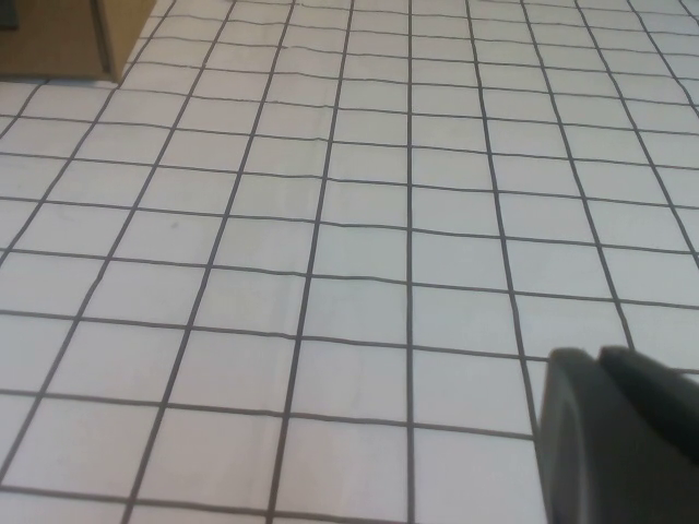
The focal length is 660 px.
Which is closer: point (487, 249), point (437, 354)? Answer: Point (437, 354)
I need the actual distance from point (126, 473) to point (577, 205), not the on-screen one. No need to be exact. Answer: 26 cm
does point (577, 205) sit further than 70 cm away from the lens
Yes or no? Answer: No
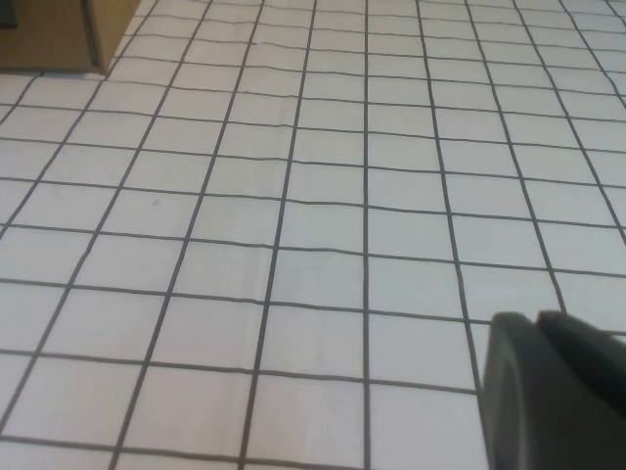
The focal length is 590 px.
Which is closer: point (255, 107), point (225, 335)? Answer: Point (225, 335)
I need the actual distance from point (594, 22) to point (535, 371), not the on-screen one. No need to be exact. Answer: 53 cm
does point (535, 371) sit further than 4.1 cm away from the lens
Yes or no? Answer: Yes
